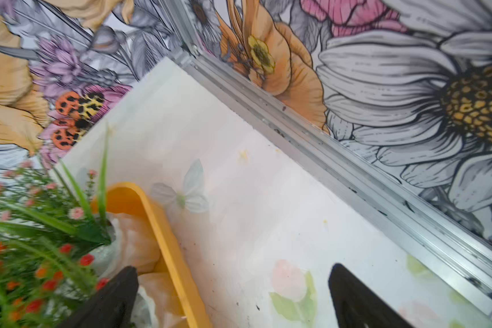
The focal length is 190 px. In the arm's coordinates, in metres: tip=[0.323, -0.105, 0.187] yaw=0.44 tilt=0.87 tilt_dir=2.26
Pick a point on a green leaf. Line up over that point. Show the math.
Green leaf: at (284, 305)
Going straight down, the gripper lands at: (269, 255)
Error right in the picture ≈ 0.015 m
Error up in the picture ≈ -0.051 m
Picture right, in the arm's axes = (cos(yaw), sin(yaw)) = (cos(0.44), sin(0.44)) = (0.905, 0.426)
Picture up, in the arm's axes = (-sin(yaw), cos(yaw)) = (-0.426, 0.905)
Move = error right × picture right + error up × picture up = 0.015 × (0.905, 0.426) + (-0.051) × (-0.426, 0.905) = (0.035, -0.040) m
Goal = tip + move = (0.323, -0.105) + (0.035, -0.040) = (0.358, -0.145) m
Distance to move = √(0.035² + (-0.040)²) = 0.053 m
Lined up to begin with (within 0.02 m)? 0.053 ≥ 0.02, so no
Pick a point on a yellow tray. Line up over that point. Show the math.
Yellow tray: at (128, 199)
Going straight down, the gripper lands at: (269, 255)
Error right in the picture ≈ -0.197 m
Error up in the picture ≈ 0.070 m
Picture right, in the arm's axes = (cos(yaw), sin(yaw)) = (cos(0.44), sin(0.44)) = (0.905, 0.426)
Picture up, in the arm's axes = (-sin(yaw), cos(yaw)) = (-0.426, 0.905)
Move = error right × picture right + error up × picture up = -0.197 × (0.905, 0.426) + 0.070 × (-0.426, 0.905) = (-0.208, -0.021) m
Goal = tip + move = (0.323, -0.105) + (-0.208, -0.021) = (0.115, -0.126) m
Distance to move = √((-0.208)² + (-0.021)²) = 0.209 m
Lined up to begin with (within 0.02 m)? 0.209 ≥ 0.02, so no
